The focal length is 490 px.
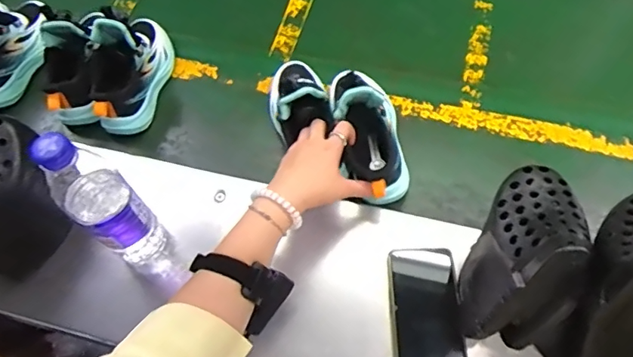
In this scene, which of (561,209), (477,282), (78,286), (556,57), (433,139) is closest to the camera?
(561,209)

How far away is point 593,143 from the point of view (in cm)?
67.1

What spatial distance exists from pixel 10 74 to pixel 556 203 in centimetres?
77.0

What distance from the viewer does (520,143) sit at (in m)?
0.677

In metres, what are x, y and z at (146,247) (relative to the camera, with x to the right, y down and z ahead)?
(-0.207, 0.084, 0.595)

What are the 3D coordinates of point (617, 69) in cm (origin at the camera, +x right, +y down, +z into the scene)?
(45.4, -16.4, 73.7)

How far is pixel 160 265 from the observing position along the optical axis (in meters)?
0.601

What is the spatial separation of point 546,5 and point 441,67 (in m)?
0.236

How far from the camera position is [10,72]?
0.746 metres

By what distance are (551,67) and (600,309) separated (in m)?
0.479

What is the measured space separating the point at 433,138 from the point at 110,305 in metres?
0.484

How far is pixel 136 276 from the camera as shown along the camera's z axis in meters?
0.618

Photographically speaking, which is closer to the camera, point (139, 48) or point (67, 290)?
point (67, 290)

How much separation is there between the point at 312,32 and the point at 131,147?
334 millimetres

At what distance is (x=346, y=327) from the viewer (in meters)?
0.562

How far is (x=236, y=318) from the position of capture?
1.555 feet

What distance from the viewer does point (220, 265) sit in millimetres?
481

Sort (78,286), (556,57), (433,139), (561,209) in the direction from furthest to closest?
(556,57), (433,139), (78,286), (561,209)

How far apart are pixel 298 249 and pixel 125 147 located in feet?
0.985

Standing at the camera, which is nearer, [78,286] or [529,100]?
[78,286]

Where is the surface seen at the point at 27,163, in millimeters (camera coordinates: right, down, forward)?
(-331, -17, 559)

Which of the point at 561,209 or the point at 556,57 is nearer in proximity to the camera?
the point at 561,209

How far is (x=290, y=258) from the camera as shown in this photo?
2.053ft
